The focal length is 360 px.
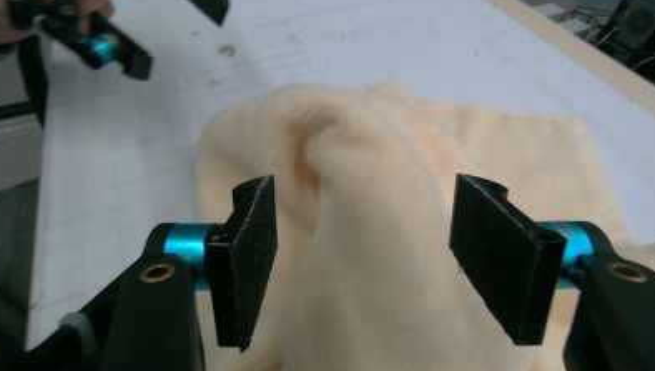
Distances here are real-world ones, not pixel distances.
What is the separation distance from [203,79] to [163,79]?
0.04 meters

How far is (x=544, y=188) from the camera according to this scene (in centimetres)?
26.6

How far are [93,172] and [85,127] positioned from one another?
2.22 inches

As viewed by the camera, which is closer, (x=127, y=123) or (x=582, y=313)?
(x=582, y=313)

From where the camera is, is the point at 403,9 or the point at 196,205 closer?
the point at 196,205

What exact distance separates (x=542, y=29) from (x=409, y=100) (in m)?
0.24

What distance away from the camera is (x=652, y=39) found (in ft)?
4.24

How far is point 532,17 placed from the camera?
44.8 centimetres

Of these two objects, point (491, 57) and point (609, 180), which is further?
point (491, 57)

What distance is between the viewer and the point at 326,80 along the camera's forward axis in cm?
34.4

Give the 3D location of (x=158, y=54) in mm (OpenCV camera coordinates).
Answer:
(-173, -135, 370)

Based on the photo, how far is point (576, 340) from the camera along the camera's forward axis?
6.7cm

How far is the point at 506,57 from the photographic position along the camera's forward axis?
1.241 feet

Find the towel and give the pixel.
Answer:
(374, 157)

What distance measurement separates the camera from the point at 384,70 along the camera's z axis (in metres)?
0.36

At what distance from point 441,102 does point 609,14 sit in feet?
6.01

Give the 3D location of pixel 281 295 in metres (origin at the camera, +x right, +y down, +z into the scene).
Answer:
(-0.026, 0.064, 0.208)

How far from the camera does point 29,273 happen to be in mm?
295
